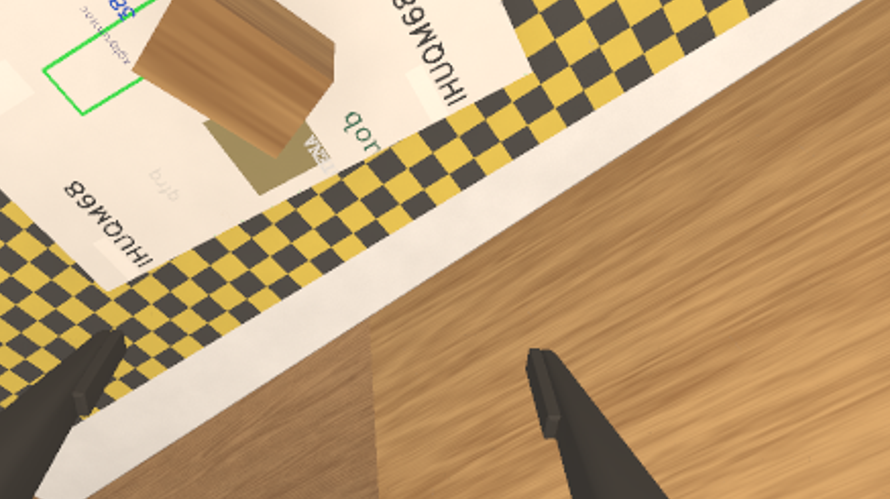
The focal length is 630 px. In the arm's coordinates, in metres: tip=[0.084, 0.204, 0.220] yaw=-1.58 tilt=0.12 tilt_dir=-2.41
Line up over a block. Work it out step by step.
Block: pixel (239, 58)
Where the gripper would land: (335, 29)
Gap right in the picture: about -0.030 m
Gap up in the picture: about 0.003 m
Picture right, in the arm's axes = (cos(yaw), sin(yaw)) = (cos(-1.58), sin(-1.58)) = (-0.009, -1.000)
Picture up, in the arm's axes = (-sin(yaw), cos(yaw)) = (1.000, -0.009)
Move = gap right * picture right + gap up * picture up = -0.030 * (-0.009, -1.000) + 0.003 * (1.000, -0.009) = (0.003, 0.030) m
New position = tip + move = (0.084, 0.204) + (0.003, 0.030) = (0.087, 0.234) m
Length of the move = sqrt(0.003^2 + 0.030^2) = 0.030 m
Lined up before moving (within 0.02 m)? 0.030 >= 0.02, so no
